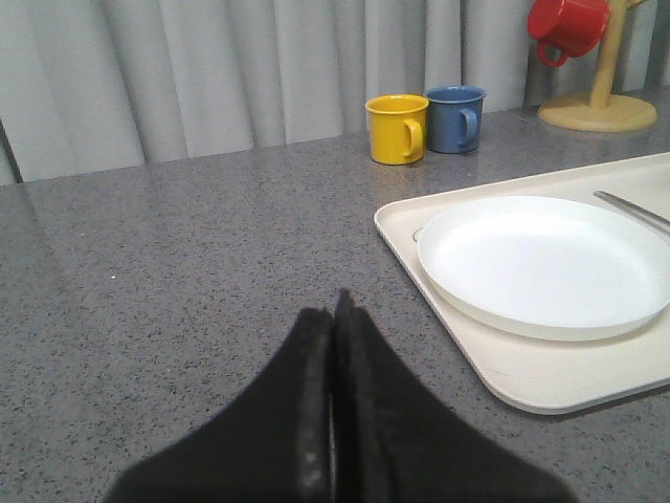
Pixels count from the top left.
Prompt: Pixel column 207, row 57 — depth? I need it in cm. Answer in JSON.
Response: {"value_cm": 64.5}

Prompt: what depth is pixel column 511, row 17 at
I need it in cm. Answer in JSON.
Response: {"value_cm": 72.7}

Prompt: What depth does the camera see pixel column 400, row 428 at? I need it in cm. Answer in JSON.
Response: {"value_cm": 7.1}

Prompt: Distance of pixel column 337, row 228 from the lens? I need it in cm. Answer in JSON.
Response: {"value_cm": 49.7}

